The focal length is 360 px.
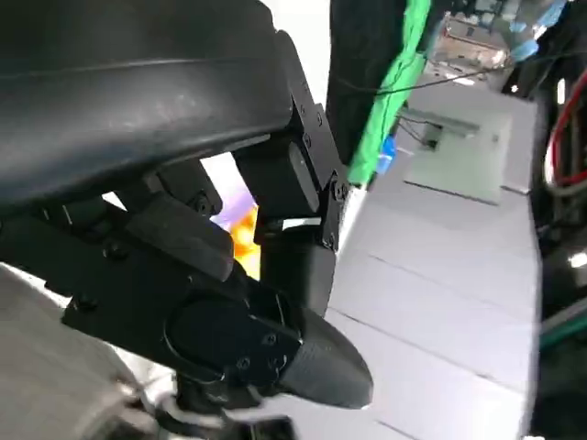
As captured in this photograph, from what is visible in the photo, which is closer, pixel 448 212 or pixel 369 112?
pixel 369 112

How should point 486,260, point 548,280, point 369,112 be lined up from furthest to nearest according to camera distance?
point 548,280
point 486,260
point 369,112

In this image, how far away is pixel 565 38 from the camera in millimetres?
4701

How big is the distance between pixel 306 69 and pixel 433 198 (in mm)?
1617

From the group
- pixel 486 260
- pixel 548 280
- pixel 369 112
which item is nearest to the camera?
pixel 369 112

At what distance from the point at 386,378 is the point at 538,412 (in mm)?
2626

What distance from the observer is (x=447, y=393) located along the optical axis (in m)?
1.46

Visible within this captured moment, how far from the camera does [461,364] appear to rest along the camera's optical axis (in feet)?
5.00

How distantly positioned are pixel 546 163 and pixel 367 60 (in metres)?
4.57

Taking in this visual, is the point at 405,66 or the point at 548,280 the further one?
the point at 548,280

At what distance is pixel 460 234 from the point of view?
1.88 metres

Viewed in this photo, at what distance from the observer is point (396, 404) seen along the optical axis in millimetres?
1422

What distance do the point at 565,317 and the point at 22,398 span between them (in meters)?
3.73

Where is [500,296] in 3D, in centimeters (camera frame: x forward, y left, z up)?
(171.1, -96.3, -36.0)

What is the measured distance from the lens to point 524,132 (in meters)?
2.42

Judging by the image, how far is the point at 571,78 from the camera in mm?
4790

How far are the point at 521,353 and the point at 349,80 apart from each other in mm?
1455

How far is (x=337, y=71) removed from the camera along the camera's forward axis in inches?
32.97

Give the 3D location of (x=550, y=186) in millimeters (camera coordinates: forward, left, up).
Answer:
(4046, -2857, 397)

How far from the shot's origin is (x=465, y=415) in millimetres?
1420

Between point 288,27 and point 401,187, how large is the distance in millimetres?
1685

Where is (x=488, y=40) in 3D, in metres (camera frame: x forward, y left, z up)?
(5.784, -3.076, 2.941)

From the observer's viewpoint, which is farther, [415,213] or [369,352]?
[415,213]
